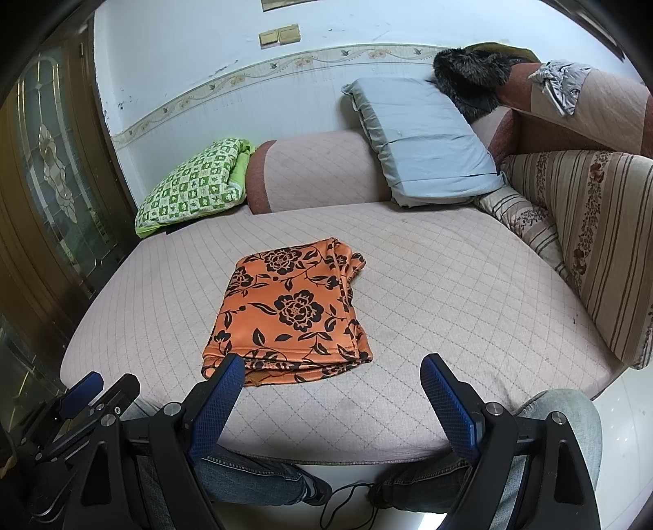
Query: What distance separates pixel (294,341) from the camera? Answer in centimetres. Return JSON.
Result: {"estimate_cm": 36.5}
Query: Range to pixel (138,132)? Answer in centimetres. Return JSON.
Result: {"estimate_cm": 86.7}
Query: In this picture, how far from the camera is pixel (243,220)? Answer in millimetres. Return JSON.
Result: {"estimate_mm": 838}
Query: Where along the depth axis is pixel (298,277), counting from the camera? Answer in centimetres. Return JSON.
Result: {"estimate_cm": 45.5}
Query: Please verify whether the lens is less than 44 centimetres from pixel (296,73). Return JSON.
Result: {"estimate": false}
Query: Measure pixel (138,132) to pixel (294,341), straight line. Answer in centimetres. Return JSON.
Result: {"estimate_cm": 141.6}
